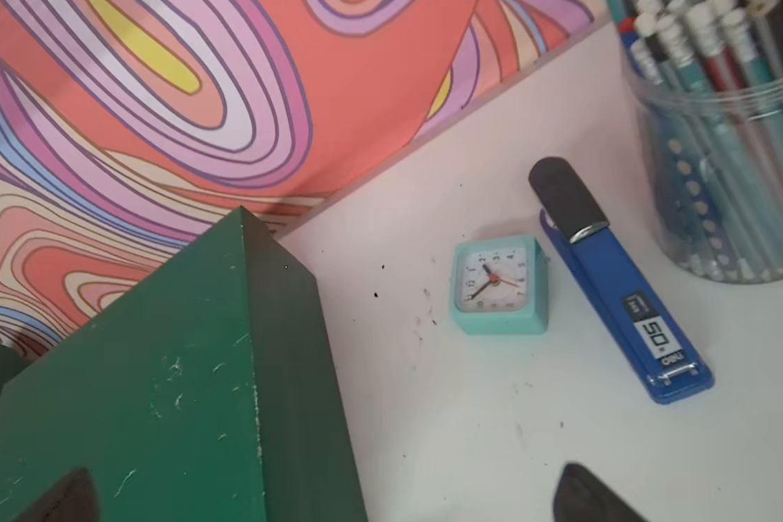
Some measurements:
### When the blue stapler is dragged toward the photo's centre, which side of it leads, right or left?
left

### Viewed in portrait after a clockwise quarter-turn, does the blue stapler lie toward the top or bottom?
bottom

